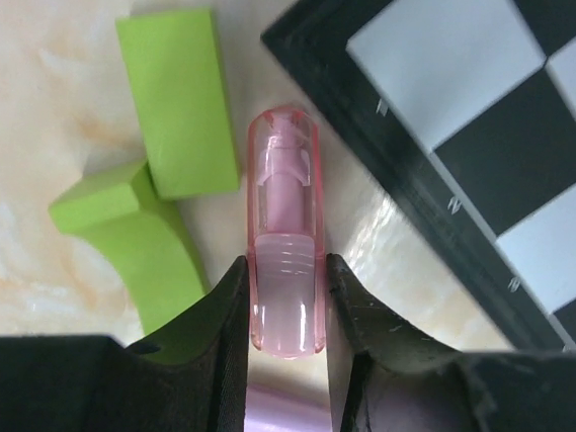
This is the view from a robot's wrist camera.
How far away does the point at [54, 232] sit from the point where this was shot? 0.147 metres
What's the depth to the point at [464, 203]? 0.123 metres
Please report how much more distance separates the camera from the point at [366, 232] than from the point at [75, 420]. 0.118 metres
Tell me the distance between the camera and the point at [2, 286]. 0.156 metres
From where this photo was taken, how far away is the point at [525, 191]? 0.122 metres
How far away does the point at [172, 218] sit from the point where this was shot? 0.136 metres
